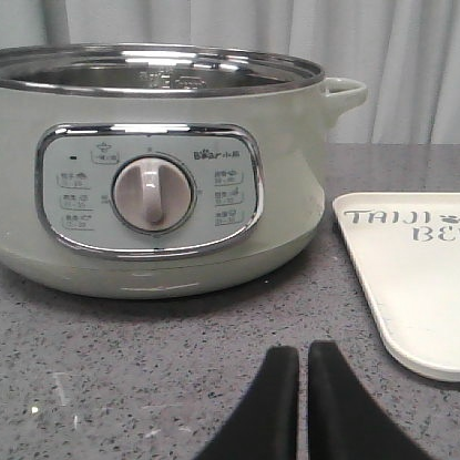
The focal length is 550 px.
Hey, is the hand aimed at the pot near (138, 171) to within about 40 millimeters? Nope.
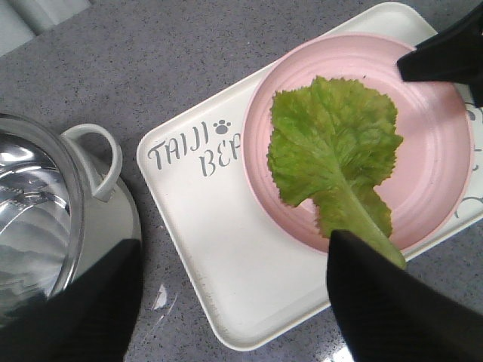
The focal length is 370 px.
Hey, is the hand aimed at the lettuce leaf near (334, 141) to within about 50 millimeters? Nope.
